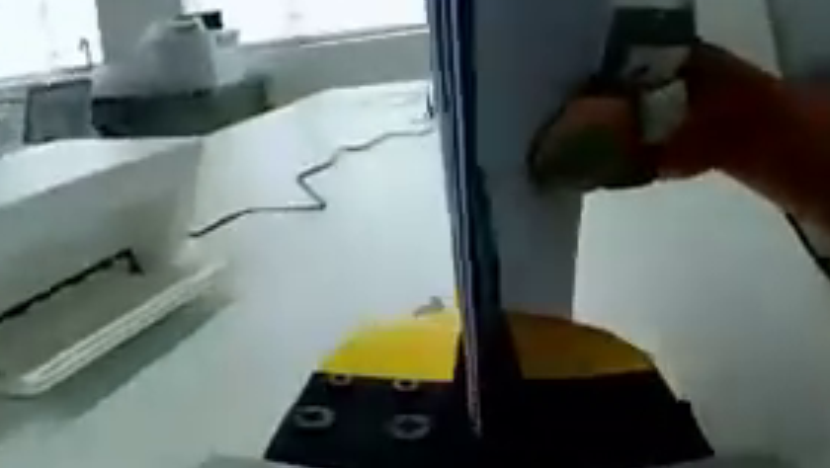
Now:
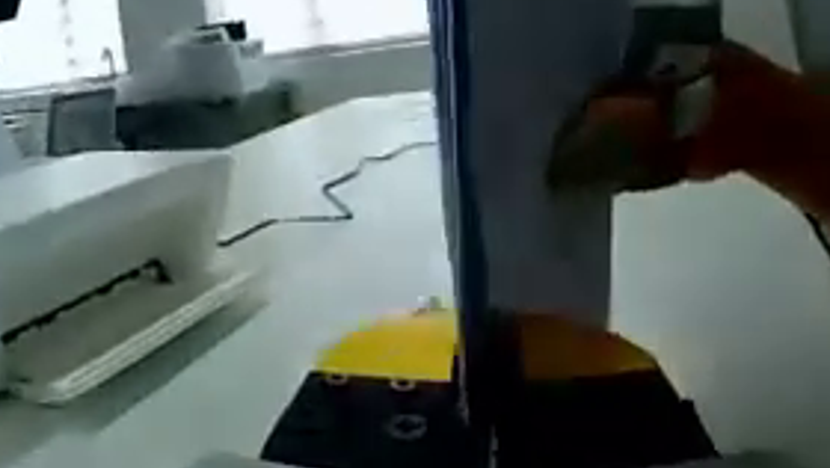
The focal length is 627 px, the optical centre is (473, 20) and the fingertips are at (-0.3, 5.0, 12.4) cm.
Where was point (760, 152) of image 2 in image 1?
[735, 152]
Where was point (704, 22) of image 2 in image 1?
[678, 24]
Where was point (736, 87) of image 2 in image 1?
[708, 91]
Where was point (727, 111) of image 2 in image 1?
[698, 114]
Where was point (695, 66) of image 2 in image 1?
[667, 69]
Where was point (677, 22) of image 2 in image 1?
[654, 23]
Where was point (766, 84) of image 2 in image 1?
[741, 86]
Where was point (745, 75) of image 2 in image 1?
[718, 78]
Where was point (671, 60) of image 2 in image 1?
[643, 63]
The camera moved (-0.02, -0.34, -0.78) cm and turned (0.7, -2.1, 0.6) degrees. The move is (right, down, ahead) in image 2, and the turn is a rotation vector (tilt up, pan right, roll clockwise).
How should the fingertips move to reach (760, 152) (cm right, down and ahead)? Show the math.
Match in image 1: (735, 152)
Lens distortion: too large to triangulate
Depth: about 32.6 cm
Right of the camera: about 16.4 cm
Down from the camera: about 7.5 cm
From the fingertips = (right, down, depth) - fingertips = (16.4, 7.5, 32.6) - (-0.3, 5.0, 12.4) = (16.7, 2.5, 20.2) cm
Is that point where the fingertips would close? no
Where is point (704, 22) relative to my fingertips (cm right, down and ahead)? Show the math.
Match in image 1: (678, 24)
Lens distortion: small
Without the rotation = (678, 24) rotated by (-0.7, 2.1, -0.6) degrees = (704, 29)
Shift in y = 29 - 22 = 7 px, too small to triangulate
Depth: about 28.9 cm
Right of the camera: about 11.2 cm
Down from the camera: about 0.1 cm
From the fingertips = (right, down, depth) - fingertips = (11.2, 0.1, 28.9) - (-0.3, 5.0, 12.4) = (11.5, -4.9, 16.5) cm
Is that point where the fingertips would close? no
